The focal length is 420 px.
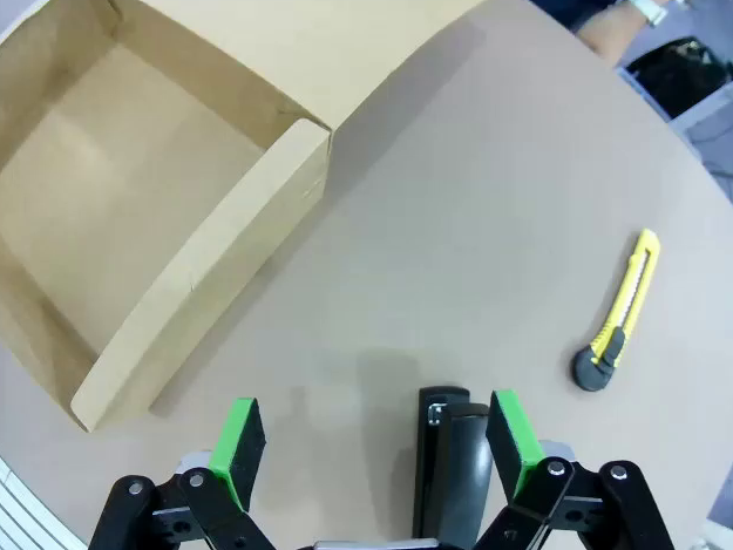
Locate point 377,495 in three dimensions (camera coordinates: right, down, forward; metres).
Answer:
(0.007, 0.141, 0.246)

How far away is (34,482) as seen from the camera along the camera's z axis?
0.21 meters

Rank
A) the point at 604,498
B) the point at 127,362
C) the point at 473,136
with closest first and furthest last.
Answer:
1. the point at 604,498
2. the point at 127,362
3. the point at 473,136

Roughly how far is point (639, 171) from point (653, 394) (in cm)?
19.5

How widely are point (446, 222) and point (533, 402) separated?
13.9 centimetres

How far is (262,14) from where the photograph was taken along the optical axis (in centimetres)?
19.6

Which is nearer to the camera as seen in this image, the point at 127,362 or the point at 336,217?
the point at 127,362

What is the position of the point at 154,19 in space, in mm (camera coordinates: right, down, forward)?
(-127, -154, 200)

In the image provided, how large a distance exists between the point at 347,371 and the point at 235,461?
15.7 cm

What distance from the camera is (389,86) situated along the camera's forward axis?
29.4 centimetres

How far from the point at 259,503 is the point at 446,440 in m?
0.12

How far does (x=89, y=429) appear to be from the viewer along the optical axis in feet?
0.49

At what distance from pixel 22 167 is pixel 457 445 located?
0.36 m

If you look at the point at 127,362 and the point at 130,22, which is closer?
the point at 127,362

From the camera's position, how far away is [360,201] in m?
0.28

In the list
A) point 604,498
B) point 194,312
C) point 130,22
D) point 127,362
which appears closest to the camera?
point 604,498

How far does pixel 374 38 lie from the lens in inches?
8.05

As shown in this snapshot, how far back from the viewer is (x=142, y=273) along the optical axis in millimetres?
248

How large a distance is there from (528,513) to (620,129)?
36.6 centimetres

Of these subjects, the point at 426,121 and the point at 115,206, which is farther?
the point at 426,121

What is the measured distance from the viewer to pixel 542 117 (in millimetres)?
310

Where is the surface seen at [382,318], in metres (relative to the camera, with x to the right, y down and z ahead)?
(0.010, 0.027, 0.265)

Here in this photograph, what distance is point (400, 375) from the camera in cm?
26.1
